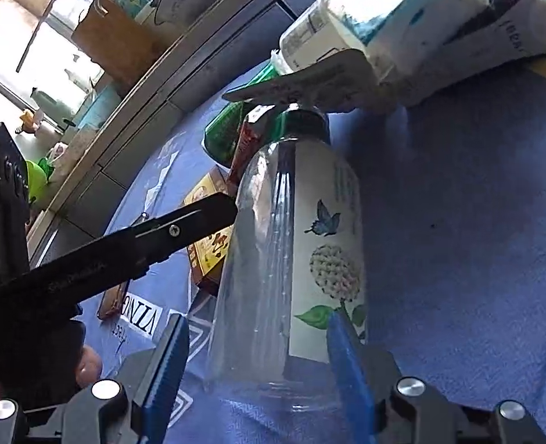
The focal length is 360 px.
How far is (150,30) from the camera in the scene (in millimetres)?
1165

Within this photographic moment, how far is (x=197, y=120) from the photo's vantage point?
2.163ft

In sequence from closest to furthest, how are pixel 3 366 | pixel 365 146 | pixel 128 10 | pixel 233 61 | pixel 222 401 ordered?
1. pixel 3 366
2. pixel 222 401
3. pixel 365 146
4. pixel 233 61
5. pixel 128 10

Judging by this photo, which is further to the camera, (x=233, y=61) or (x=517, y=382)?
(x=233, y=61)

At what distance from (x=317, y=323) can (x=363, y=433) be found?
0.215 ft

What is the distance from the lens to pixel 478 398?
0.115 m

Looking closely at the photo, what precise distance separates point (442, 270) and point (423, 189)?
5.6 centimetres

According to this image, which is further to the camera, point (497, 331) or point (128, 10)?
point (128, 10)

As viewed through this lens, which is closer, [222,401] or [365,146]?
[222,401]

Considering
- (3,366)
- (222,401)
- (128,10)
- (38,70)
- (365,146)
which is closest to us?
(3,366)

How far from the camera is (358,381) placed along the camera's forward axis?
0.084m

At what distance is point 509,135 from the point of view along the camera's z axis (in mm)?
165

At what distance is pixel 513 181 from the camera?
152 mm

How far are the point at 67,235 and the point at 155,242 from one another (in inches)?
50.65

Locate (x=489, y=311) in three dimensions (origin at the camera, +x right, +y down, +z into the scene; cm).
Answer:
(9.5, 3.8, 13.2)

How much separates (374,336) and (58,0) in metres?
1.757

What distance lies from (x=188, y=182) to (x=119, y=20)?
3.404 feet

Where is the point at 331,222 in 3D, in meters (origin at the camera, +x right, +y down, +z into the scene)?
(0.027, 0.000, 0.162)

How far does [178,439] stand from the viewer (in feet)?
0.721

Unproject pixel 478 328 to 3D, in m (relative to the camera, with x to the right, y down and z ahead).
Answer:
(0.090, 0.046, 0.132)

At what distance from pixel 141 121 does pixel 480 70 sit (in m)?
0.893

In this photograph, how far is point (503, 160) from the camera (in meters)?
0.162

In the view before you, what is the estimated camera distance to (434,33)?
5.68 inches
